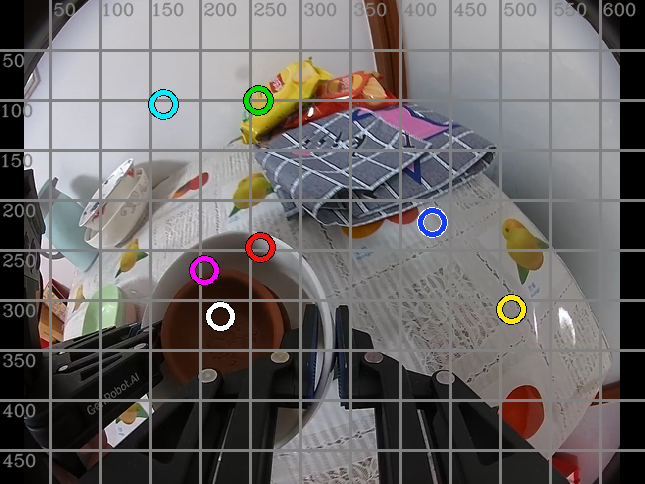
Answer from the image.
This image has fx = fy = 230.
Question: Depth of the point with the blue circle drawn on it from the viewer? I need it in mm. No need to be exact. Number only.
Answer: 216

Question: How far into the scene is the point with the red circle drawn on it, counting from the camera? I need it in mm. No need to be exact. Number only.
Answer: 128

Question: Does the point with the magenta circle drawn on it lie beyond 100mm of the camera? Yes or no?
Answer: Yes

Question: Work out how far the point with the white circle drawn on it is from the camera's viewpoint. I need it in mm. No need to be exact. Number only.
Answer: 123

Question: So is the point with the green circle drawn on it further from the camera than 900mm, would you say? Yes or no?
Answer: No

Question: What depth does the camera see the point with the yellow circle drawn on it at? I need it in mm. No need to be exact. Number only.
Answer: 142

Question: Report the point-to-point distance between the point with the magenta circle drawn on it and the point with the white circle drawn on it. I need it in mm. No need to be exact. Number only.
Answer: 32

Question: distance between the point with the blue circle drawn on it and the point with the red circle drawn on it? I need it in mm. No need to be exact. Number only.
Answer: 173

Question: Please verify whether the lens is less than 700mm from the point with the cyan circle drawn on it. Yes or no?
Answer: Yes

